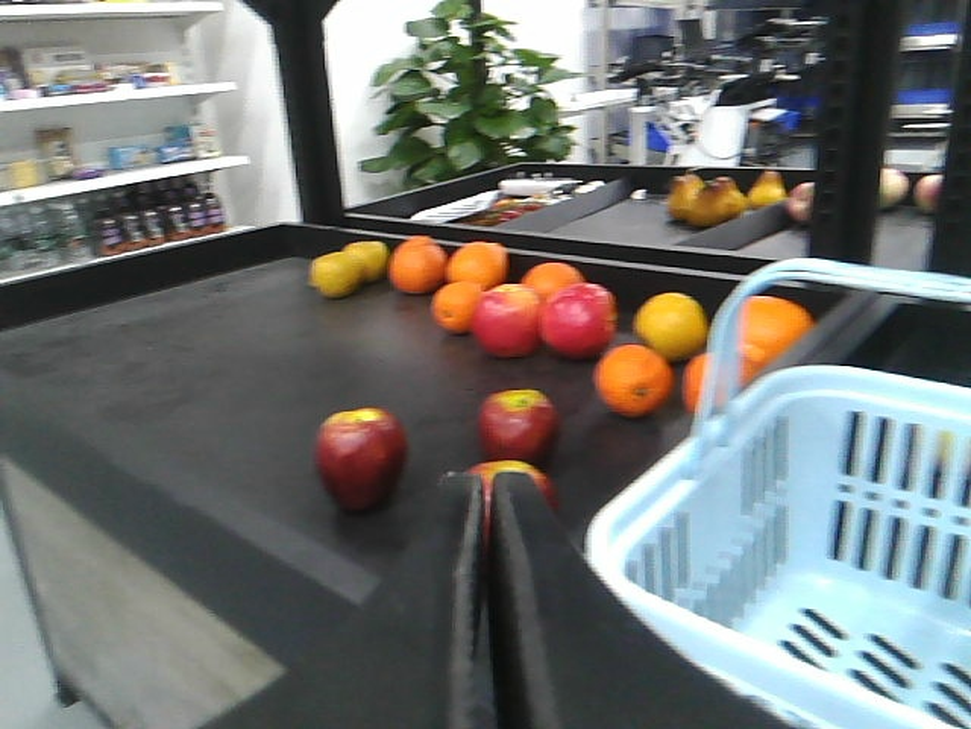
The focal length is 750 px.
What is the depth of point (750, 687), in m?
0.258
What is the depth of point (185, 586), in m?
0.582
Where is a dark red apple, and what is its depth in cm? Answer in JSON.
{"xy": [361, 444], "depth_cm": 60.5}
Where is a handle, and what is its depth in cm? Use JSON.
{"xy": [942, 287], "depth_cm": 32.8}
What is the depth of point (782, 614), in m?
0.481
